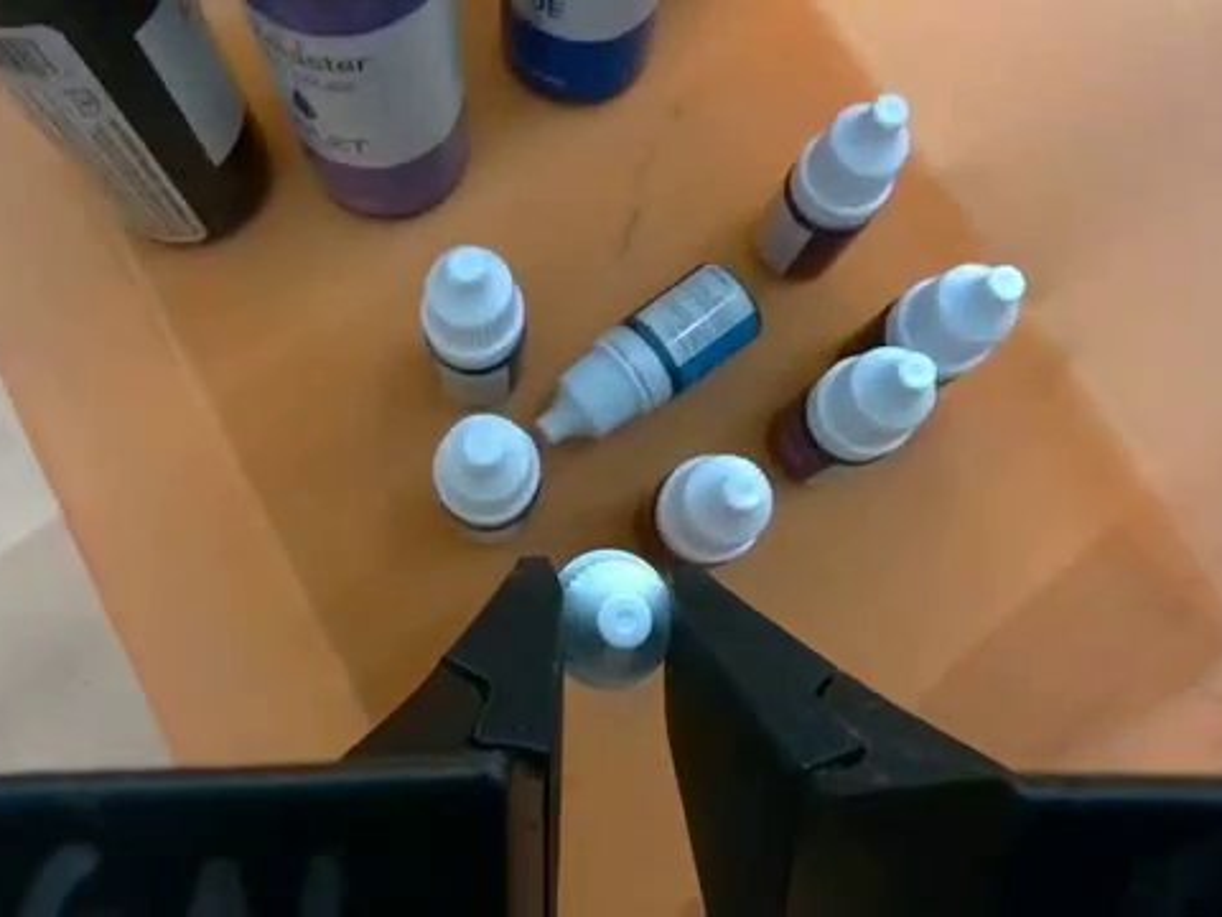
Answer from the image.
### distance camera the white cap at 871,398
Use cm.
13.2 cm.

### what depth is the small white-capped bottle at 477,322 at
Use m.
0.133 m.

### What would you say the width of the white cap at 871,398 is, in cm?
2.3 cm.

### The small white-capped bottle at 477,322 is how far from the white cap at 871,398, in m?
0.064 m.

